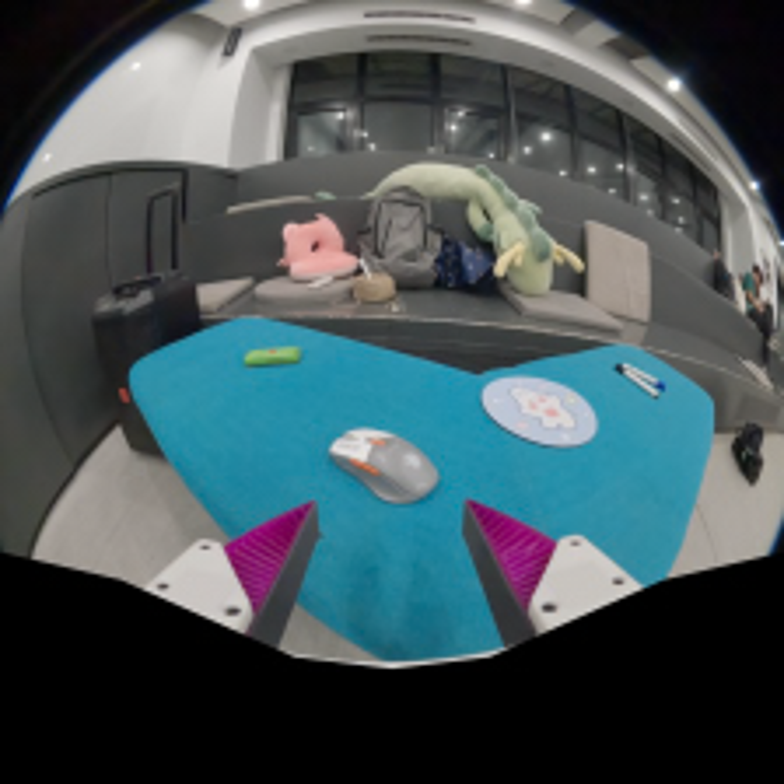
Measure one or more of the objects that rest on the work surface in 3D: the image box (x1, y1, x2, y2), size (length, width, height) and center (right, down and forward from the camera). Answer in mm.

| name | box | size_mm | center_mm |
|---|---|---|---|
| gray computer mouse | [329, 427, 441, 504] | [116, 53, 34] | [-9, 80, 322] |

